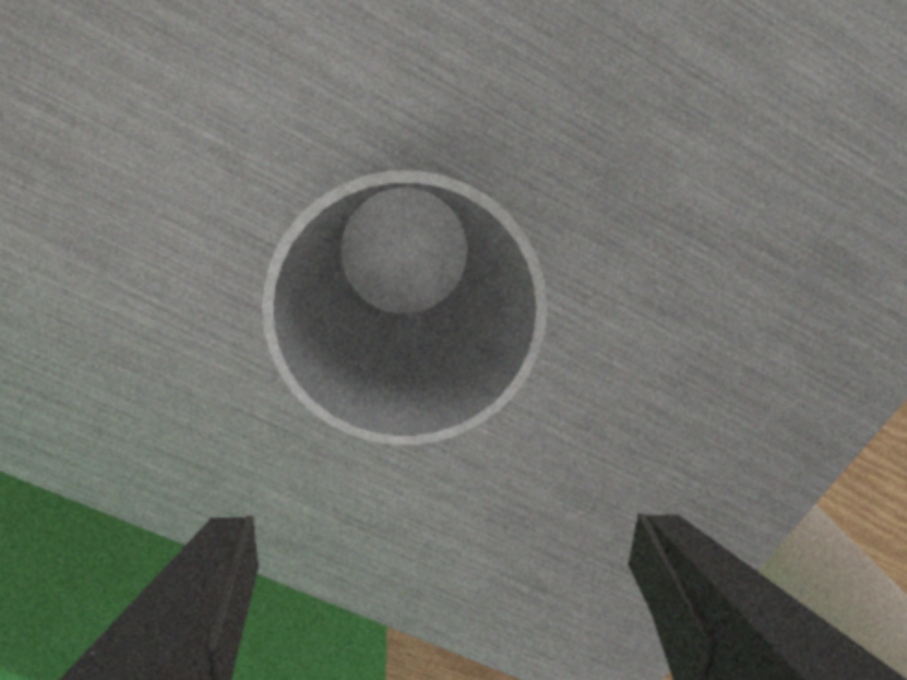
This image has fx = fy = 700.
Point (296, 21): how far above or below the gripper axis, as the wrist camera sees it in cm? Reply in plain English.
Approximately 8.2 centimeters up.
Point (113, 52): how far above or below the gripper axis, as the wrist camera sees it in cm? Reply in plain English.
Approximately 7.2 centimeters up.
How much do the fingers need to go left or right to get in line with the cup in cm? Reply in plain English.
About 0.2 centimeters to the left.
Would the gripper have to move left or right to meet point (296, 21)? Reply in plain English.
Going by the photo, left.
